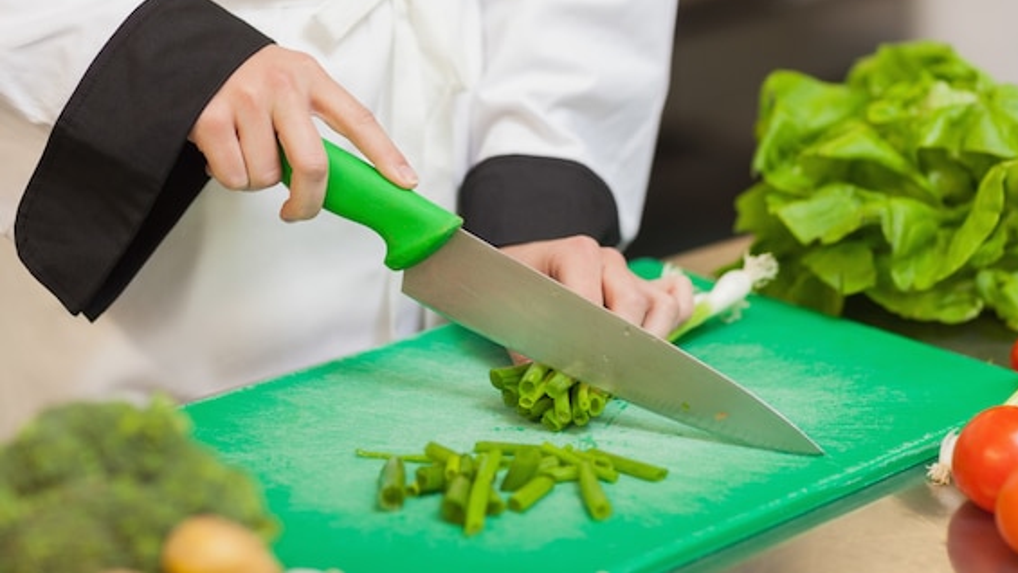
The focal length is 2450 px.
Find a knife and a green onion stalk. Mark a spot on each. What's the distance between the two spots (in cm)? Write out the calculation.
Knife: at (543, 314), depth ≈ 128.2 cm
Green onion stalk: at (588, 399), depth ≈ 125.7 cm
Difference across the image ≈ 4.8 cm
Depth difference = 128.2 - 125.7 = 2.5 cm
Straight-line distance = √(difference across the image² + depth difference²) = √(4.8² + 2.5²) = 5.4 cm
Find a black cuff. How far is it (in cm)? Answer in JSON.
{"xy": [128, 148], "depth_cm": 126.9}
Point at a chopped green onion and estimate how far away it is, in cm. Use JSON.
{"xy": [481, 492], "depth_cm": 115.6}
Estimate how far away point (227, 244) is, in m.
1.385
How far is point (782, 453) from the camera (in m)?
1.230
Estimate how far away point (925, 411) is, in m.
1.288
